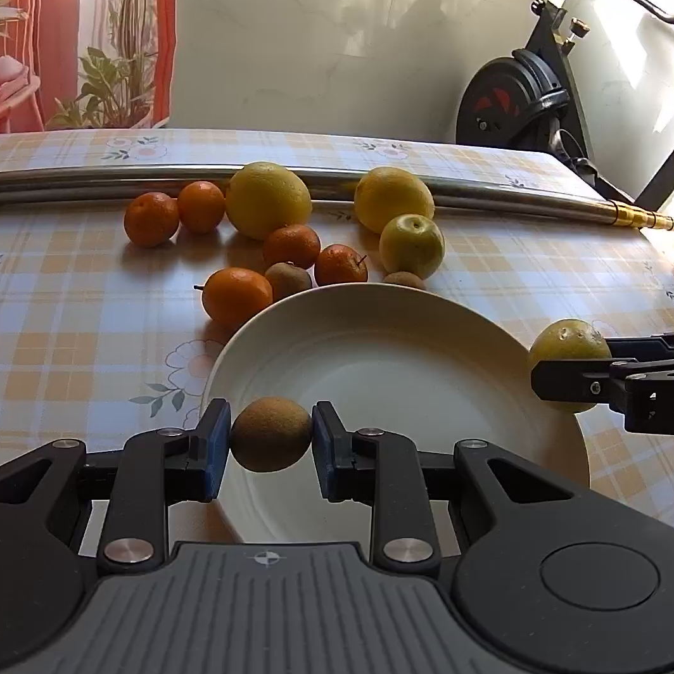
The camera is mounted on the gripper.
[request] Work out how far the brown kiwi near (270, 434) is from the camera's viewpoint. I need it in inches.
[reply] I'd say 5.4 inches.
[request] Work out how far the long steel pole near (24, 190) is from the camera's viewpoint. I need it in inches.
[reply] I'd say 13.3 inches.
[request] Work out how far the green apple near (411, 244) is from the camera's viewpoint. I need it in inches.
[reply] I'd say 11.9 inches.
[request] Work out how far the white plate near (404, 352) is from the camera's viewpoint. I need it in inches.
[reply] I'd say 10.6 inches.
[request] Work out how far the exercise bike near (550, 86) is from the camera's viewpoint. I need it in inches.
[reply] I'd say 38.9 inches.
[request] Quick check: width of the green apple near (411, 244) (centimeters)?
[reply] Just about 4.6 centimeters.
